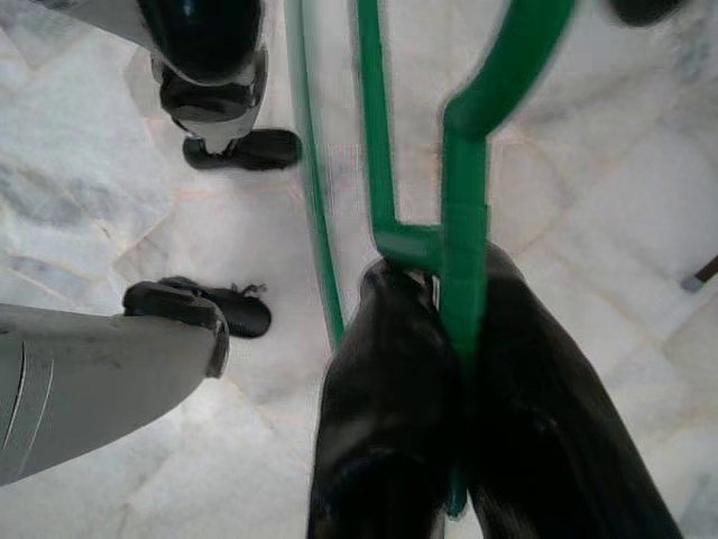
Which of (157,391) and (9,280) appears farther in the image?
(9,280)

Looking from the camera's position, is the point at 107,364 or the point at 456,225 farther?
the point at 107,364

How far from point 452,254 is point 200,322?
349 mm

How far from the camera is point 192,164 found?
701mm

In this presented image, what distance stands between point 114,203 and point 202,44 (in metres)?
0.70

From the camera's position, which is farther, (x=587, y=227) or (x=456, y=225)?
(x=587, y=227)

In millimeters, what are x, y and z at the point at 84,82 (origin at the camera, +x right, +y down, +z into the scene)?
(-438, -289, 719)

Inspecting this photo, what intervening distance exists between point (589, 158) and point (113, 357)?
821 mm

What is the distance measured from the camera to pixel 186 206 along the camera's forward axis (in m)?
0.72

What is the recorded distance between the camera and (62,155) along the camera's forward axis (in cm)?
71.2

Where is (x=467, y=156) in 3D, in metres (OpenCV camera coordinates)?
(0.014, -0.014, 0.061)

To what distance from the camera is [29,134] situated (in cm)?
71.0

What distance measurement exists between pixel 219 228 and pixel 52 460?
52.6cm

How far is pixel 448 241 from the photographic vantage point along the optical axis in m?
0.06

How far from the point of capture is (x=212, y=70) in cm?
11.5

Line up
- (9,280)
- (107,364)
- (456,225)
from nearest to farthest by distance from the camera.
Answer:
(456,225), (107,364), (9,280)

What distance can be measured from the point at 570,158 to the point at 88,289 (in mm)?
839

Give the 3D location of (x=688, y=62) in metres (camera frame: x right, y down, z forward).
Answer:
(0.628, -0.386, 0.866)

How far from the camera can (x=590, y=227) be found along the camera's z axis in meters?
0.80

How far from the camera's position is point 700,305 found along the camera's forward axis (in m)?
0.82

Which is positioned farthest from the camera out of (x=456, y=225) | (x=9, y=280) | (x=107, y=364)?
(x=9, y=280)

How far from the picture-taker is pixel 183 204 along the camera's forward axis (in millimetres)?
722

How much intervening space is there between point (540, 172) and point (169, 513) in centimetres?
82.8
